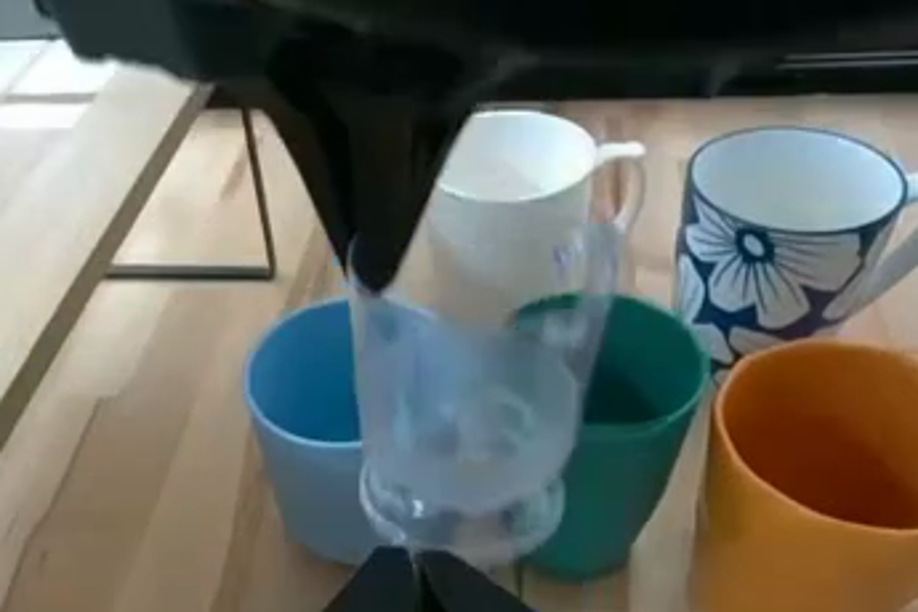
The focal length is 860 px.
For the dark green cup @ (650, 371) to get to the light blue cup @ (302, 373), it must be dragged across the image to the left.
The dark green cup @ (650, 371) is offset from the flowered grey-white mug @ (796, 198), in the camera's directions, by 92 mm to the left, 86 mm down and 62 mm back.
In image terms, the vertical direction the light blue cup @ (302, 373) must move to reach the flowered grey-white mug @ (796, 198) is up.
